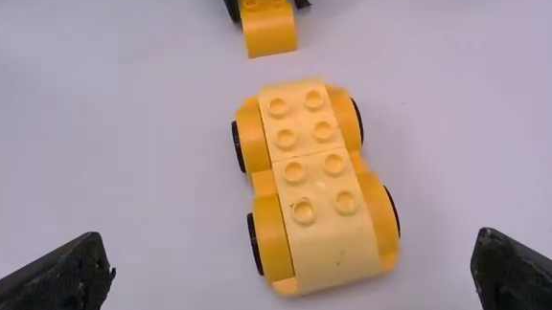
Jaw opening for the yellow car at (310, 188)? 2.1 in
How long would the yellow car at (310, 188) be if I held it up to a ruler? 3.5 in
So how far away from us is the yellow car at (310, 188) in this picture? 5.7 in
